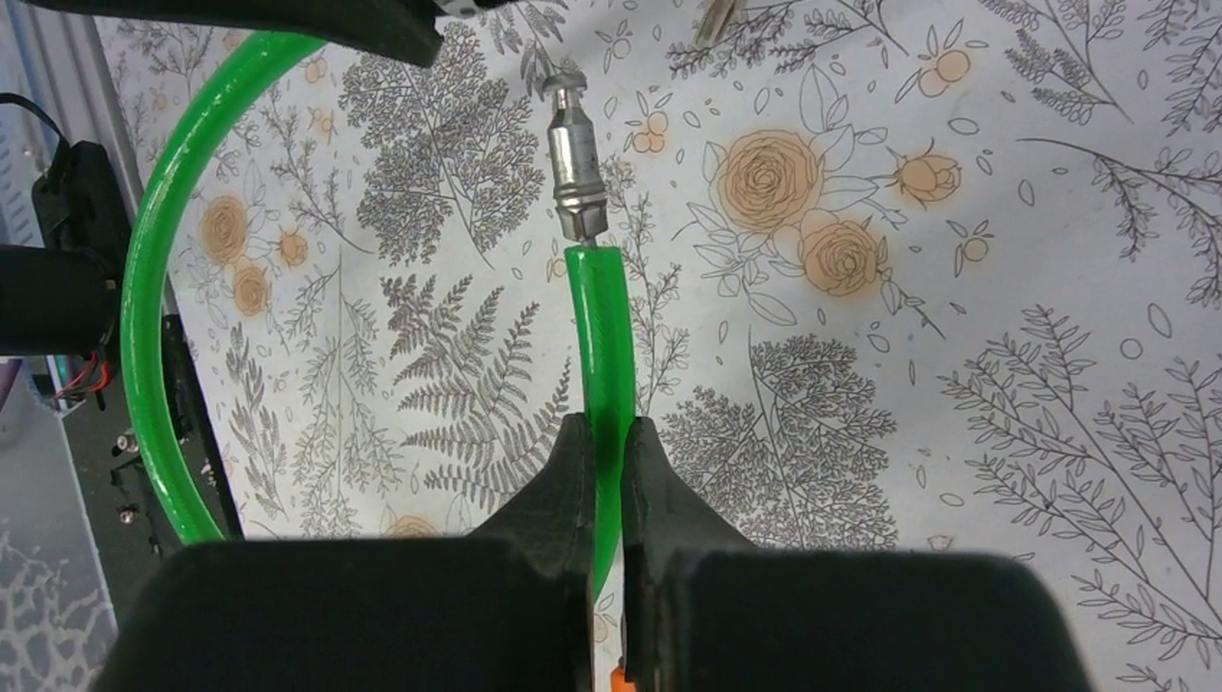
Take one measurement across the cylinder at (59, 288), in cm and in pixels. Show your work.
Actual span ~ 5.9 cm
Opposite edges: (59, 251), (59, 353)
Span in the image = 353 - 251 = 102 px
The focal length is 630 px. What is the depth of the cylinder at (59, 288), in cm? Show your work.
Distance = focal length * actual span / span in the image = 630 * 5.9 / 102 = 36.4 cm
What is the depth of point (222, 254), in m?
0.353
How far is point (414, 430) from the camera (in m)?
0.304
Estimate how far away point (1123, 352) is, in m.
0.197
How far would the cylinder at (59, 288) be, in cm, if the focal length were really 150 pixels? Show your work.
Distance = focal length * actual span / span in the image = 150 * 5.9 / 102 = 8.7 cm
